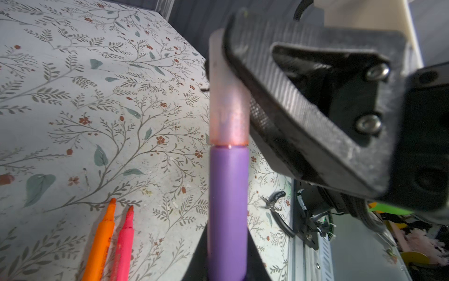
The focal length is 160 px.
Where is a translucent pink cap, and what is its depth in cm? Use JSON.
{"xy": [229, 94], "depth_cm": 5.6}
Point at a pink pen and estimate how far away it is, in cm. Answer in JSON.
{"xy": [124, 249], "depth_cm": 7.2}
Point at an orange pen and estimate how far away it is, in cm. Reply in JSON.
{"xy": [95, 256], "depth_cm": 15.1}
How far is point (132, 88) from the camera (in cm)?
31.3
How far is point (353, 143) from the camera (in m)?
0.058
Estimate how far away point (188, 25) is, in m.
0.638
